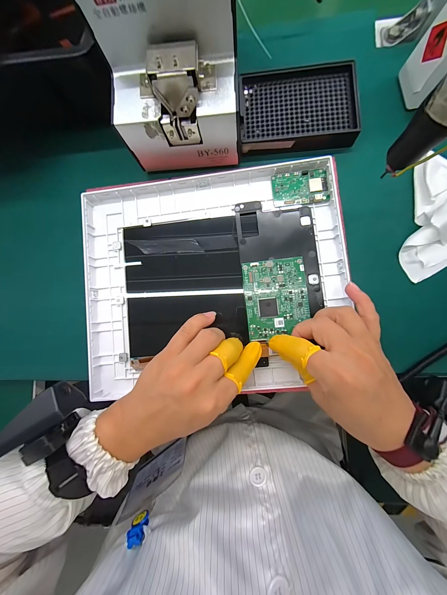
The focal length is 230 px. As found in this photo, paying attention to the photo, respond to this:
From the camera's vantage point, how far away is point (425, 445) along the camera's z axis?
0.582 feet

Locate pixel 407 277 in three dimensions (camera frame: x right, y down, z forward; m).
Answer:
(0.213, -0.023, 0.261)

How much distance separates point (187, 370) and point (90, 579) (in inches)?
8.15

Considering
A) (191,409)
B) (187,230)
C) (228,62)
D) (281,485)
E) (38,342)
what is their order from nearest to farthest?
(191,409), (228,62), (281,485), (38,342), (187,230)

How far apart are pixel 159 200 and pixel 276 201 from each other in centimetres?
14.7

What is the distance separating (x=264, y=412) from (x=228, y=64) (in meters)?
0.45

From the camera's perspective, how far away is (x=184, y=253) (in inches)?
46.49

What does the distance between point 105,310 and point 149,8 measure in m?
0.29

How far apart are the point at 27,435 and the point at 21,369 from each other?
0.76 meters

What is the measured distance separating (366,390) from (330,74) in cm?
35.9

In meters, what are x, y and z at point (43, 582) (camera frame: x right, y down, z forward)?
(-0.167, 0.265, 0.209)

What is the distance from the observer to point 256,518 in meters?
0.22

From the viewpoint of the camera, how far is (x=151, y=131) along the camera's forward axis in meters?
0.23

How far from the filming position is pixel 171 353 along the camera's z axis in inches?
8.02

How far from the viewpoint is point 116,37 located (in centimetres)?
19.8

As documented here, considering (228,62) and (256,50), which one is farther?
(256,50)

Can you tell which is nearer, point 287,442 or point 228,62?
point 228,62

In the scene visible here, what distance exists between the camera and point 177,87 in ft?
0.68

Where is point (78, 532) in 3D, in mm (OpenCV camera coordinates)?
(-212, 344, 329)

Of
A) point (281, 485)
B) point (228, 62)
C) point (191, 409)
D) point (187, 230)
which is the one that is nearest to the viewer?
point (191, 409)

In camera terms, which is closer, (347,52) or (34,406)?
(34,406)

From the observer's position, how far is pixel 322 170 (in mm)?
269

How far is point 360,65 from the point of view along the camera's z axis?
0.28 m
